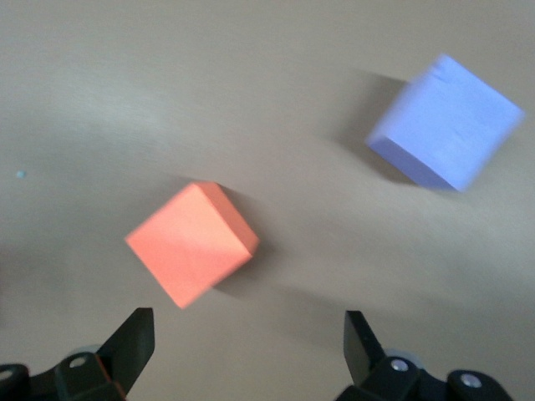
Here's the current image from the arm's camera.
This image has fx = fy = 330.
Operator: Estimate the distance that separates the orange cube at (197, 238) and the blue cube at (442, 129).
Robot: 16.5 cm.
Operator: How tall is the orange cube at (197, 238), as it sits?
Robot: 6.1 cm.
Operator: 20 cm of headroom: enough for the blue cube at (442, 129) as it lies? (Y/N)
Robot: Y.
